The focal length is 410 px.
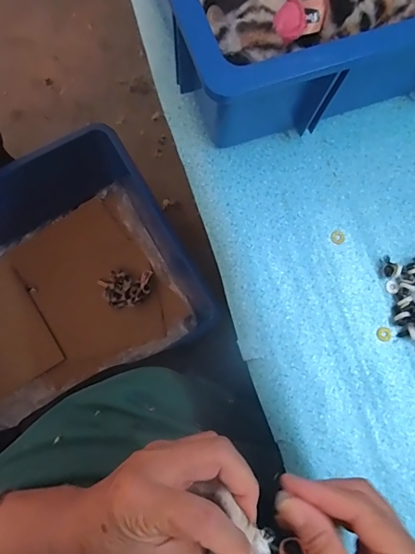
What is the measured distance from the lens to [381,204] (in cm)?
36.4

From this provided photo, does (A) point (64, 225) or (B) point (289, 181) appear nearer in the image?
(B) point (289, 181)

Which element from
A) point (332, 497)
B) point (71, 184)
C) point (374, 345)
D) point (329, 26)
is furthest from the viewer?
point (71, 184)

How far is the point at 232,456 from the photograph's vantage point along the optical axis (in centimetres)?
24.8

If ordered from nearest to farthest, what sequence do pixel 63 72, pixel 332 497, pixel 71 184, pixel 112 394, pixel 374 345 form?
pixel 332 497, pixel 374 345, pixel 112 394, pixel 71 184, pixel 63 72

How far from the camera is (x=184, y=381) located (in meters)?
0.44

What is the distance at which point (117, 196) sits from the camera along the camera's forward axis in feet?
3.48

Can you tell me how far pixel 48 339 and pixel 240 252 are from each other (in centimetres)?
82.9

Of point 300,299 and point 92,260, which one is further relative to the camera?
point 92,260

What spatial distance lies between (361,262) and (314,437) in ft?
0.49

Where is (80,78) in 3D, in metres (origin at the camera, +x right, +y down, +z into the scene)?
(-0.354, -0.554, 1.150)

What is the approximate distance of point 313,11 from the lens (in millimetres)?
292

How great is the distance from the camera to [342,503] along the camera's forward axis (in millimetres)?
244

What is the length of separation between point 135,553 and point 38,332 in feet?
2.94

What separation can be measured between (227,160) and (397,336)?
207mm

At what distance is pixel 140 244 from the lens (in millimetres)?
1074

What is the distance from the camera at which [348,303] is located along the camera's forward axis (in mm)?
345

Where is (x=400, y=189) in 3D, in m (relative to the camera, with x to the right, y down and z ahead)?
(0.171, -0.078, 0.367)

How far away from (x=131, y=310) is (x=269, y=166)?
76.2 centimetres

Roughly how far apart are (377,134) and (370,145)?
0.01m

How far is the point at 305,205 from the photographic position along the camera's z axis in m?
0.36

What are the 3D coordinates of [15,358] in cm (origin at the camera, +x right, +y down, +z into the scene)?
(-47.7, 20.1, 102.2)

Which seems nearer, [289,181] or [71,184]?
[289,181]
